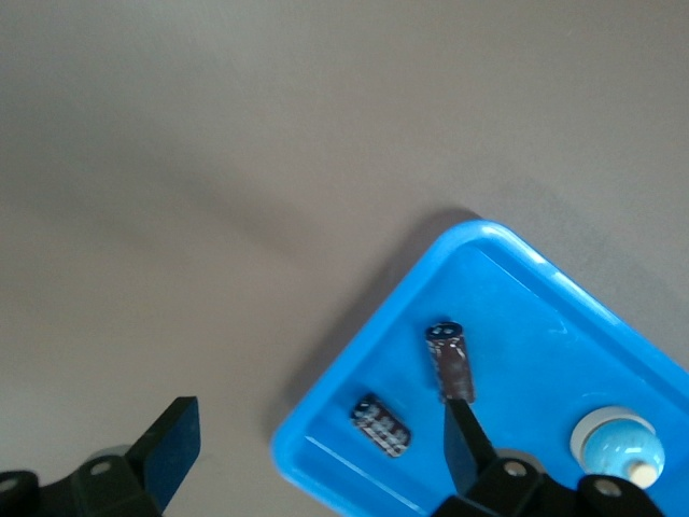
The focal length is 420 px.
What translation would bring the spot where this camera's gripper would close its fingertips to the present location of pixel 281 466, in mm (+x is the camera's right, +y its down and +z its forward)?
(-43, 102, 171)

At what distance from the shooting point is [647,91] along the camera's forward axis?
0.950ft

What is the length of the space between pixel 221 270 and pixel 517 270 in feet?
0.747

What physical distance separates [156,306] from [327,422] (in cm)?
17.3

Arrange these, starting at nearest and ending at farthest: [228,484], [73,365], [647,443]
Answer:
[647,443] → [73,365] → [228,484]

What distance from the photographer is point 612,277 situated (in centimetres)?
32.4

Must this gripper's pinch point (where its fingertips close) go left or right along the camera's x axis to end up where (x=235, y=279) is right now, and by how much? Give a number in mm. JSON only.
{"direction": "left", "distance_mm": 79}

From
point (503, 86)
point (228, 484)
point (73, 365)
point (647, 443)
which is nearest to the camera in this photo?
point (503, 86)

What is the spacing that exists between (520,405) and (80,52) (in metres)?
0.432

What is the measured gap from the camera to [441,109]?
0.296m

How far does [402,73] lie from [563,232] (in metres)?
0.169

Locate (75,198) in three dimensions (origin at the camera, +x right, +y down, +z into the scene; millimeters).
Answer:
(-210, -50, 319)

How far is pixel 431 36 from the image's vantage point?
0.285 metres

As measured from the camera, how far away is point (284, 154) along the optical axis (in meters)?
0.307

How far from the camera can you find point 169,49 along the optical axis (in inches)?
11.44

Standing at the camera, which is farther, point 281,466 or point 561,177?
point 281,466

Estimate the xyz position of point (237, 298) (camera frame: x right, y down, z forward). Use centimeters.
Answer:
(-8.9, 2.9, 33.6)

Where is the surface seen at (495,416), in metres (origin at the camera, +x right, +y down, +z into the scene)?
(0.125, 0.130, 0.352)

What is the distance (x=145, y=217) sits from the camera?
32.2cm

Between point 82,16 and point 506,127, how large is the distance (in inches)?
12.06

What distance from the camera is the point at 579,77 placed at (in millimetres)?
288

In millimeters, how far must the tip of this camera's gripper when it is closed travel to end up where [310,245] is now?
178

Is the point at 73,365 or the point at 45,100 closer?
the point at 45,100

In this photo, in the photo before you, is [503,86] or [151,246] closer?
[503,86]

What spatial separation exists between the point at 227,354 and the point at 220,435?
0.263 ft

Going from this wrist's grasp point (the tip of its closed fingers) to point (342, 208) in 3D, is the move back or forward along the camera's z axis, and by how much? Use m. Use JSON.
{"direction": "forward", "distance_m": 0.152}

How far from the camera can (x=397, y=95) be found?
29.5 cm
